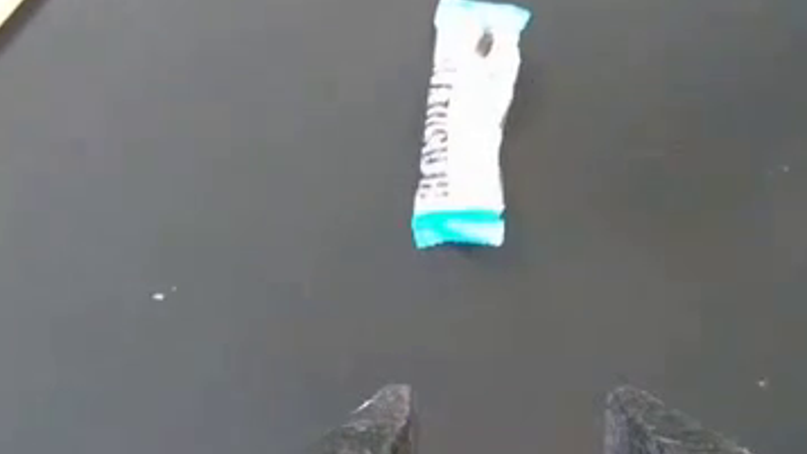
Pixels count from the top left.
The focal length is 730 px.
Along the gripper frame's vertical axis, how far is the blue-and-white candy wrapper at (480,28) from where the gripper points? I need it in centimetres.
up by 5.7 cm
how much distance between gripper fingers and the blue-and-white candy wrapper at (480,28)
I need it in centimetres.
19.4 cm
